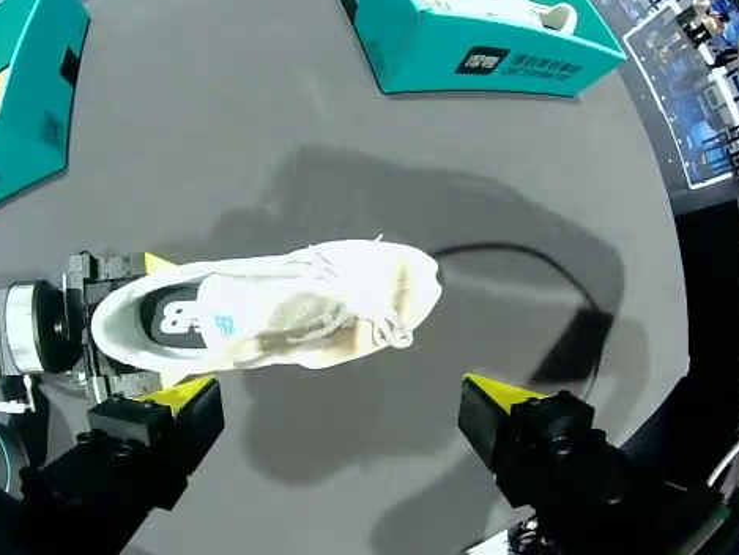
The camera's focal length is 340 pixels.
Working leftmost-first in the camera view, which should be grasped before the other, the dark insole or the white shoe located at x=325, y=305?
the dark insole
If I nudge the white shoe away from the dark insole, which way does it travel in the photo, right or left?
right
